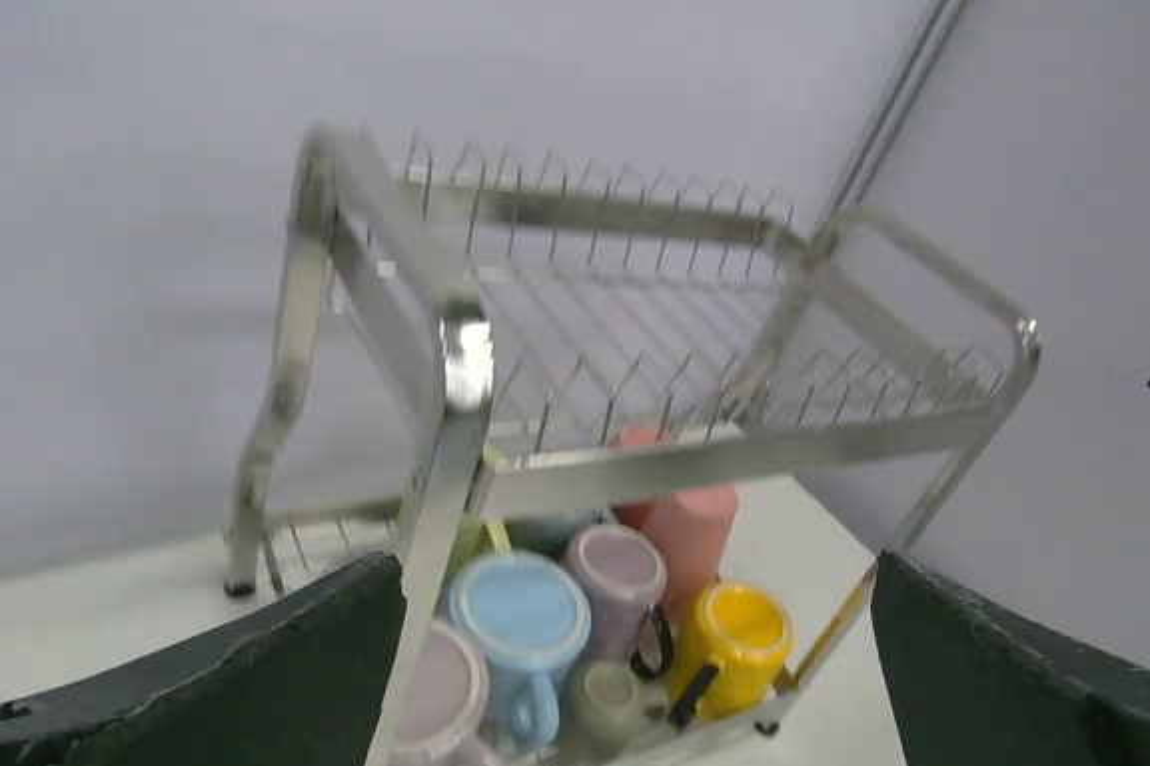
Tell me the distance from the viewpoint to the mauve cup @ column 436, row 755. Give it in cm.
About 45.5cm
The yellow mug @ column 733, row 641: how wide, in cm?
About 8.0cm
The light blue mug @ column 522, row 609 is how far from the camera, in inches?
About 21.7in
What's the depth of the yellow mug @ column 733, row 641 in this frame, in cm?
About 59.0cm
